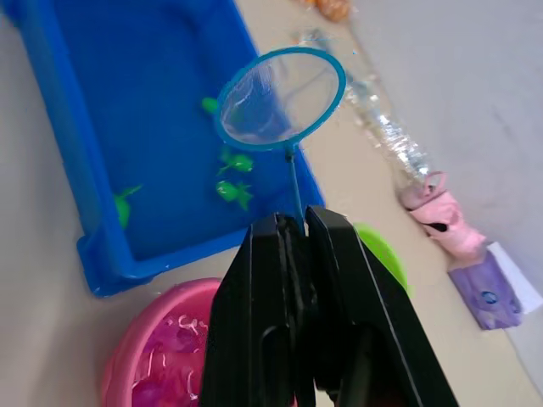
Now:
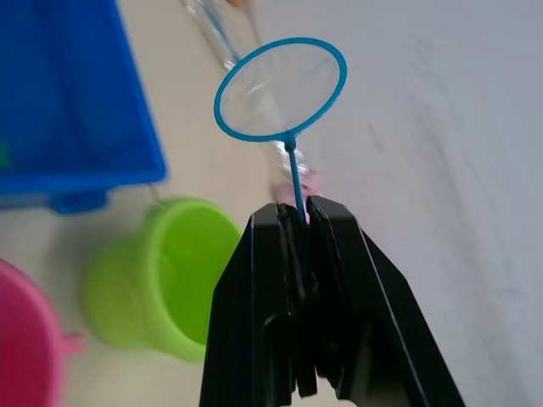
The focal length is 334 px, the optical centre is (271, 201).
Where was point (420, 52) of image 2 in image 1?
[513, 17]
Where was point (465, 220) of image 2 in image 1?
out of view
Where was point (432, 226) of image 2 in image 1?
out of view
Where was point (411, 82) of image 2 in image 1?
[505, 51]
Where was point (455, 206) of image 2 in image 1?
out of view
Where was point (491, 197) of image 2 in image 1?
out of view
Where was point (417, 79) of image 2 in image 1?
[513, 46]
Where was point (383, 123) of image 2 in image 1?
[479, 99]
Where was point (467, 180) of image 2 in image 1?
out of view
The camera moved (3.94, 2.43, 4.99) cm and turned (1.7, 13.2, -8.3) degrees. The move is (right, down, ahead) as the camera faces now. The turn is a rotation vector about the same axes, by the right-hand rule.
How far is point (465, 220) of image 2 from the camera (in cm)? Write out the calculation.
Match in image 1: out of view, so can't triangulate
Estimated depth ≈ 53.3 cm
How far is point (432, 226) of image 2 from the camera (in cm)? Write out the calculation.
Match in image 1: out of view, so can't triangulate
Estimated depth ≈ 55.8 cm
